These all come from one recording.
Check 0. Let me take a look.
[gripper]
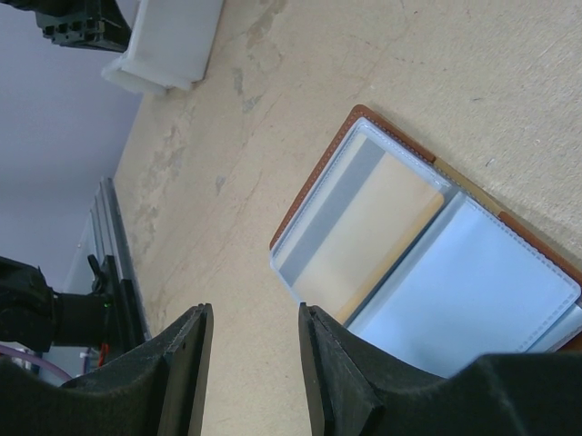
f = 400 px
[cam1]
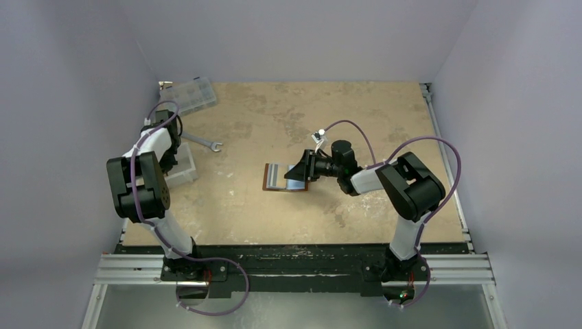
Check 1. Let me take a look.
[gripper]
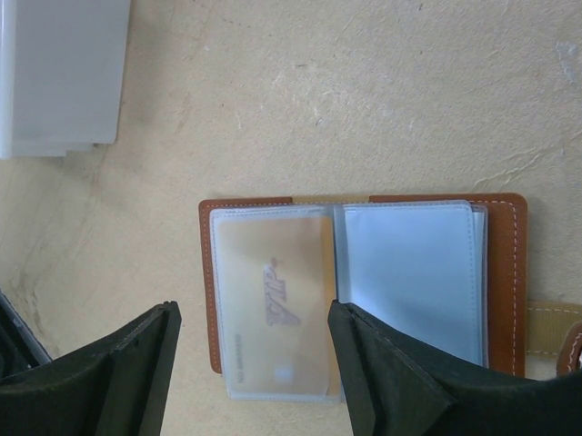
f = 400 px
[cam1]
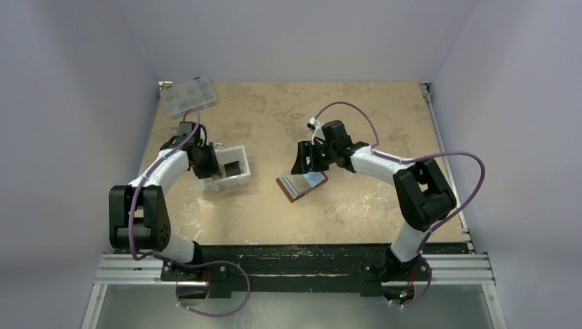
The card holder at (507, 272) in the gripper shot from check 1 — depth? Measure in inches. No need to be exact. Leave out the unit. 6
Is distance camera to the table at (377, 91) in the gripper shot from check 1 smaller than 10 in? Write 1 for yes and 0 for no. 1
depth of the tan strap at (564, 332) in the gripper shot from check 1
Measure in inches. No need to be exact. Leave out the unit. 6
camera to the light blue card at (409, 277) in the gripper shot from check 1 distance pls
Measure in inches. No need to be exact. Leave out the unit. 7
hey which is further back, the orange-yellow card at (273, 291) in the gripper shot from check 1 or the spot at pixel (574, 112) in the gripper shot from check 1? orange-yellow card at (273, 291) in the gripper shot from check 1
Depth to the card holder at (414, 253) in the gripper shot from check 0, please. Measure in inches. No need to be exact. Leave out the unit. 7
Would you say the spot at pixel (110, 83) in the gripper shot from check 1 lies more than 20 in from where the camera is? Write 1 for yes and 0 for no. 0
